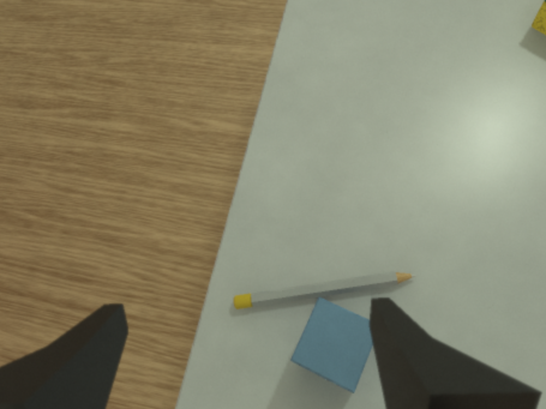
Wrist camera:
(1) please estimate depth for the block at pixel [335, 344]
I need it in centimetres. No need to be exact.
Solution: approximately 25 cm
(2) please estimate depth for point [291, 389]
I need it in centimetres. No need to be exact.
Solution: approximately 29 cm
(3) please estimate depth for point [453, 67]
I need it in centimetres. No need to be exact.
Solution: approximately 37 cm
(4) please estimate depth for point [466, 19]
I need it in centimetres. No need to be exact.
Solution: approximately 39 cm
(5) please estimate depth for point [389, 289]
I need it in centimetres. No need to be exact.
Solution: approximately 30 cm
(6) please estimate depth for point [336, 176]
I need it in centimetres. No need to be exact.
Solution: approximately 34 cm
